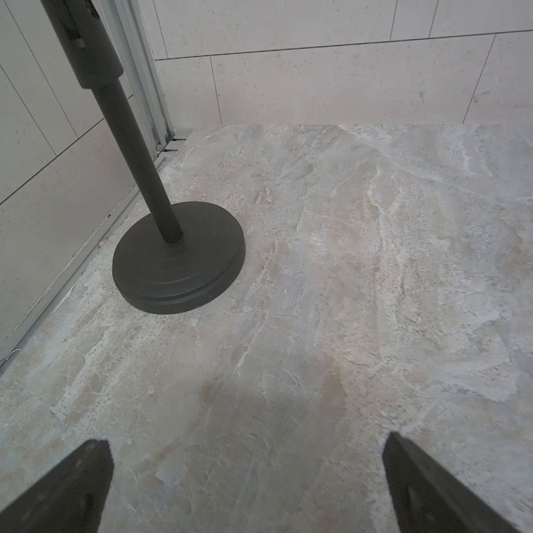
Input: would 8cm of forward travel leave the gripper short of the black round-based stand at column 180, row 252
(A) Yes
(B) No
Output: A
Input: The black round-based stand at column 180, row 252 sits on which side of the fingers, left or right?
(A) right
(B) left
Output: B
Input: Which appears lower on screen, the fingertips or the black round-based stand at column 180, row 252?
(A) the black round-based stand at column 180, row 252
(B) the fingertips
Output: B
